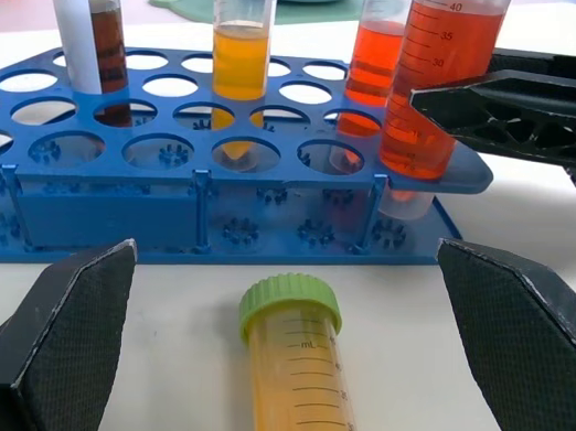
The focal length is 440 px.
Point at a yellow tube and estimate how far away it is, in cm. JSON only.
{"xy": [309, 390], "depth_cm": 12.5}
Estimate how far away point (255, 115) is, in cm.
21.5
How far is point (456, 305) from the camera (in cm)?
9.3
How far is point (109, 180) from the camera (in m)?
0.16
